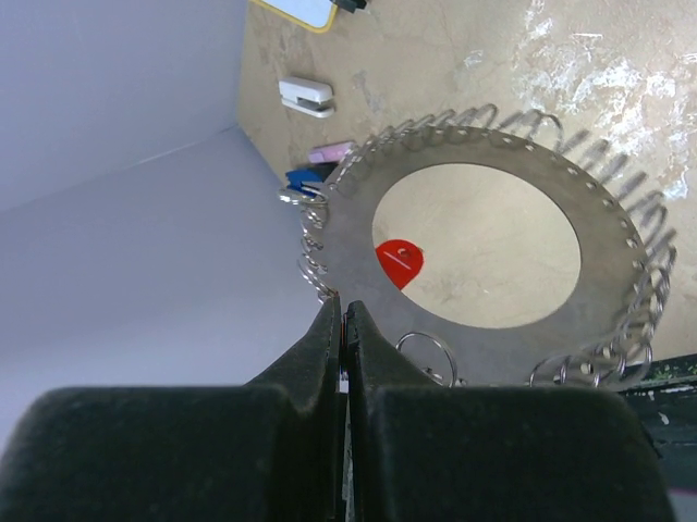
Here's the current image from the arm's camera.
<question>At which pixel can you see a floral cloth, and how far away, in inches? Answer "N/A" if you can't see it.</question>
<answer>N/A</answer>
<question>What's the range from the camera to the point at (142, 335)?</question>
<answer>I'd say 27.9 inches.</answer>
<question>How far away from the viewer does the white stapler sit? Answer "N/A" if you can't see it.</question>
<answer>Roughly 23.6 inches from the viewpoint.</answer>
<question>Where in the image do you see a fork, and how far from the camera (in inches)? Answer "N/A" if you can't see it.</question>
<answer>N/A</answer>
